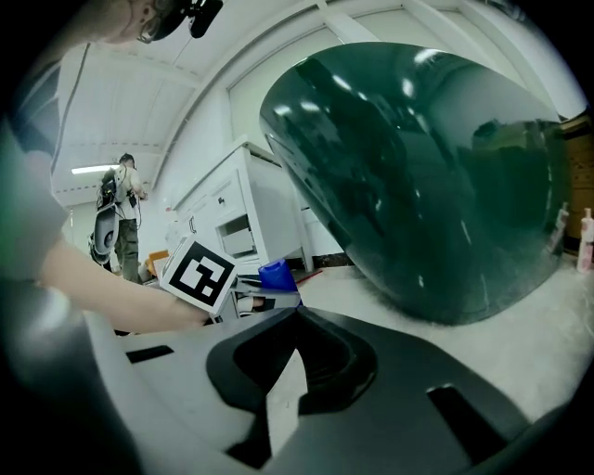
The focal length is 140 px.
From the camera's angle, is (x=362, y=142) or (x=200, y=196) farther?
(x=200, y=196)

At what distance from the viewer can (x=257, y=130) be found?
3.865 feet

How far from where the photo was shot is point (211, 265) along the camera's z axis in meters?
0.13

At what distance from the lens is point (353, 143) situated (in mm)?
208

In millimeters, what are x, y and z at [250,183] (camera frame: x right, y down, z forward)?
(-203, -230, 559)

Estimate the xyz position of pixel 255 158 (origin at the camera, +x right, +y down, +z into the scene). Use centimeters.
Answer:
(-21.5, -40.6, 64.8)

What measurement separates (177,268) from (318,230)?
0.86 metres

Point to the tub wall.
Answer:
[435,167]

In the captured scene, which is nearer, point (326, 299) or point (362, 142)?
point (362, 142)

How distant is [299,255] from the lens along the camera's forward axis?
101.6 centimetres

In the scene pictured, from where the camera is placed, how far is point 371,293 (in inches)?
19.36

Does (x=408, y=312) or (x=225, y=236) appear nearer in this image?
(x=408, y=312)

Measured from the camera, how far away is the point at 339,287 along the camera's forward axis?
62.3 centimetres

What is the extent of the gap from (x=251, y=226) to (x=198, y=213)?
510 mm

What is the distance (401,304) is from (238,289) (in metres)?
0.43

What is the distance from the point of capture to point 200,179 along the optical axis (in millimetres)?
709

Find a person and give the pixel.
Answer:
(121, 224)

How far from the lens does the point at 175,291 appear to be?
0.337ft

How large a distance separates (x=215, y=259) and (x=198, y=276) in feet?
0.08
